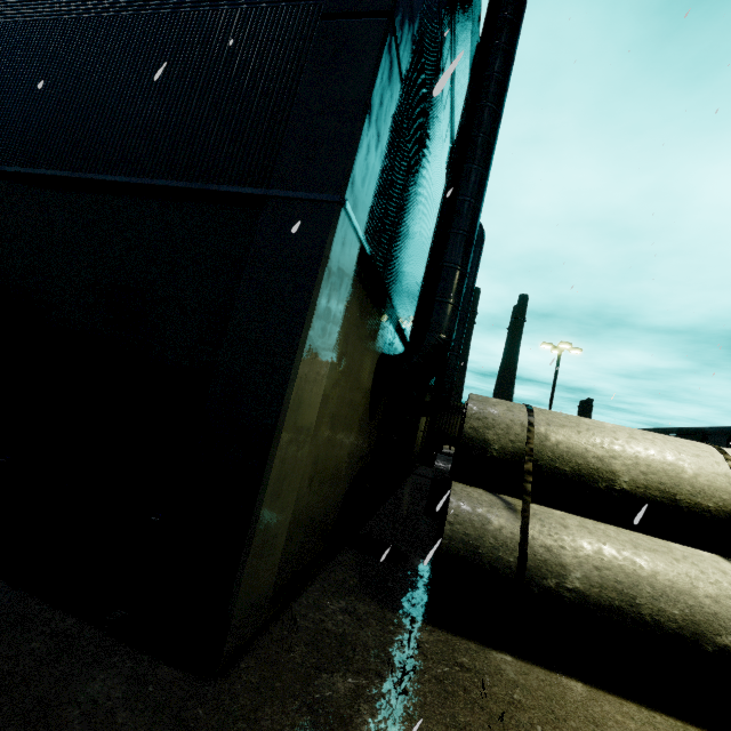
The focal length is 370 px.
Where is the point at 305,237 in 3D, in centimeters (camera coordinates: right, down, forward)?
(-68, -147, 417)

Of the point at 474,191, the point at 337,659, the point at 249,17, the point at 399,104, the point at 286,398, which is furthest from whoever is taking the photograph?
the point at 474,191

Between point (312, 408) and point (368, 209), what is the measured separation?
2.82 meters

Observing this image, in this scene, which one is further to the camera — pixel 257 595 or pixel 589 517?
pixel 589 517

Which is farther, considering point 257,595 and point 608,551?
point 608,551

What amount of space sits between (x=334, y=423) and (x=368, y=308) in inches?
86.2

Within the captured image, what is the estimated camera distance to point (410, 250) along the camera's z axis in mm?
9375

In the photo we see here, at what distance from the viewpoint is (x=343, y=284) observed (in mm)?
4711

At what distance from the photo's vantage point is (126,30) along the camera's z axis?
5.81 metres

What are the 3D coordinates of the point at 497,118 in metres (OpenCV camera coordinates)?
(3.20, -6.00, 8.87)

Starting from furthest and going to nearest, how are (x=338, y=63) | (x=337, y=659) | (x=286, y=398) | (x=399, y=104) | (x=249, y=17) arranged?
(x=399, y=104)
(x=249, y=17)
(x=338, y=63)
(x=337, y=659)
(x=286, y=398)

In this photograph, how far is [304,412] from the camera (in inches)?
171

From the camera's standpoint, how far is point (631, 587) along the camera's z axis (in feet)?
16.6

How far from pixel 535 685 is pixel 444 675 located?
1250 mm

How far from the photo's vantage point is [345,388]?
253 inches

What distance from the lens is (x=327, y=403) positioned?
568 centimetres

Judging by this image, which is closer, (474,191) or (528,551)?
(528,551)

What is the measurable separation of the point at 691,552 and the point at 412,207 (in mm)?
8202

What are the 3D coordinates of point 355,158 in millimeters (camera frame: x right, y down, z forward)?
(-113, -2422, 4270)

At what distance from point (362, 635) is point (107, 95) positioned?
8687mm

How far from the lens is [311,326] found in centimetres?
403

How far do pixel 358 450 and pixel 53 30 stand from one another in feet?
31.0

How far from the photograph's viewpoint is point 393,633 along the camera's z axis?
500 cm
